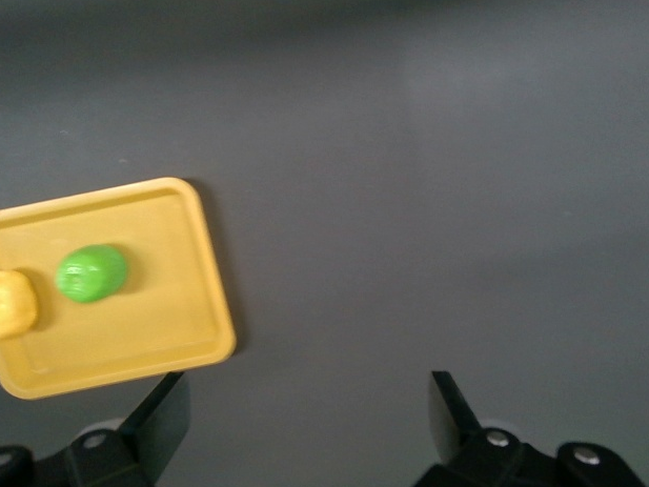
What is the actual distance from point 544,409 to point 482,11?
60.0cm

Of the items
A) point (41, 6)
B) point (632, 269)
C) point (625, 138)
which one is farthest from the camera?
point (632, 269)

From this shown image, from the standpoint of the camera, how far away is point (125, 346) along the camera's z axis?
1.930 ft

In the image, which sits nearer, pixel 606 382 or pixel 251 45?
pixel 251 45

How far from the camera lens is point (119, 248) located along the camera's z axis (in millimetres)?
561

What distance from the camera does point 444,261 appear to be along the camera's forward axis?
0.588 metres

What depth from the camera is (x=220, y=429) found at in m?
0.622

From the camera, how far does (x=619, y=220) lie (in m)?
0.588

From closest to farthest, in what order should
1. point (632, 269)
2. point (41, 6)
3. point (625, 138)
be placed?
1. point (41, 6)
2. point (625, 138)
3. point (632, 269)

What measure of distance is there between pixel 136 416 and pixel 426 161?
1.669ft

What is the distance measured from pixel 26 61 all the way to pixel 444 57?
53.5 cm

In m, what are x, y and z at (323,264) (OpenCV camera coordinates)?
(-0.001, 0.030, 0.580)

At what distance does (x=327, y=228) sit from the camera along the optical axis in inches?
22.45

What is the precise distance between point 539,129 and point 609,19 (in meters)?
0.165

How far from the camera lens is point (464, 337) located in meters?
0.612

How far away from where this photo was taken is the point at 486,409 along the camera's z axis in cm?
63.8

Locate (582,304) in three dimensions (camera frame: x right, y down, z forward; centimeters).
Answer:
(39.3, 9.3, 61.2)

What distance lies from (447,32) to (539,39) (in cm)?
12.5

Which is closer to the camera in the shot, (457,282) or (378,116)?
(378,116)

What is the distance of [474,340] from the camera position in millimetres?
614

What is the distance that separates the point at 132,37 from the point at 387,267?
45.3 cm

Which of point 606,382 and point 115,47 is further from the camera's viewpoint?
point 606,382

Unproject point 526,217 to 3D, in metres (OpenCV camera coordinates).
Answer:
(0.291, -0.038, 0.581)
